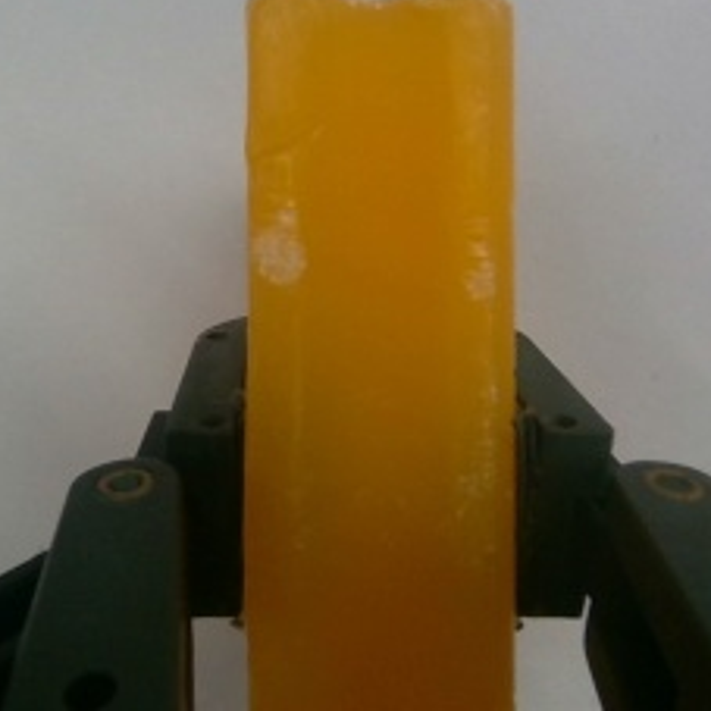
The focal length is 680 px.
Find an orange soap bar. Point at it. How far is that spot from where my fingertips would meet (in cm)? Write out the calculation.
Where the fingertips would meet: at (352, 387), depth: about 11.2 cm
Orange soap bar: at (380, 518), depth: about 7.5 cm
Ahead = object depth - fingertip depth = 7.5 - 11.2 = -3.7 cm
Right of the fingertips: about 0.0 cm
Down from the fingertips: about 1.2 cm
Total distance = sqrt(ahead^2 + right^2 + down^2) = sqrt((-3.7)^2 + 0.0^2 + 1.2^2) = 3.9 cm
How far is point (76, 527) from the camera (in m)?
0.07
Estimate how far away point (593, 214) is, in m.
0.16
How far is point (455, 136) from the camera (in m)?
0.07
